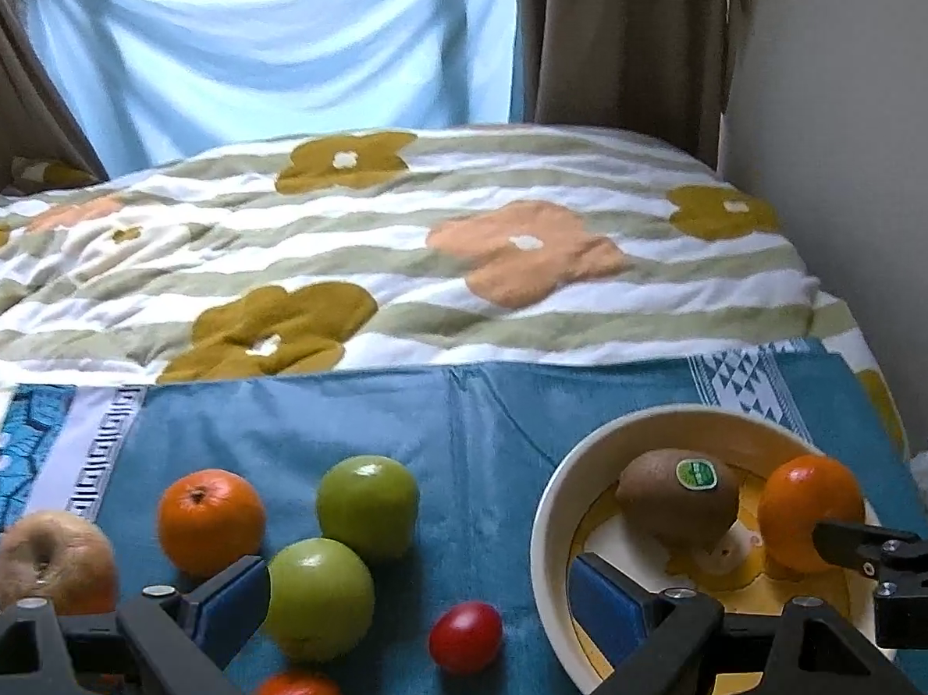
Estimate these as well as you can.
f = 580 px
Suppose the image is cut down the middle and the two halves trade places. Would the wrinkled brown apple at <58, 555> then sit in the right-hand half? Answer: yes
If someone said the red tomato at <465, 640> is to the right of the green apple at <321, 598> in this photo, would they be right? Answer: yes
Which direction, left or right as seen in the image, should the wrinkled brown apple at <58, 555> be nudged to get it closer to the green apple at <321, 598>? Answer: right
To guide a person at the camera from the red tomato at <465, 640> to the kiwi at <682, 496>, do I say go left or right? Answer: right
